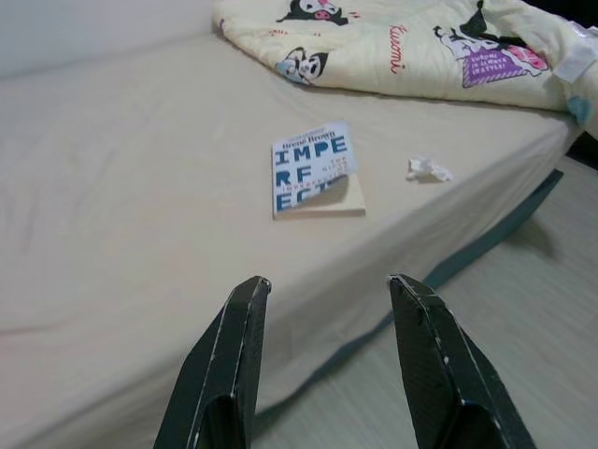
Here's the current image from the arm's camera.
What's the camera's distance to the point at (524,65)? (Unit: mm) The depth is 836 mm.
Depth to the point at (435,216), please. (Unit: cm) Close to 68.4 cm.
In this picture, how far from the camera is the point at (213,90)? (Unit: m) Somewhere near 0.910 m.
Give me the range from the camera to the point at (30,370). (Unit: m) It's roughly 0.456 m from the lens.
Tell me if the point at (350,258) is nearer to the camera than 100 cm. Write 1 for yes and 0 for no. 1
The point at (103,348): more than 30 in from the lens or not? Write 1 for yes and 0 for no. 0
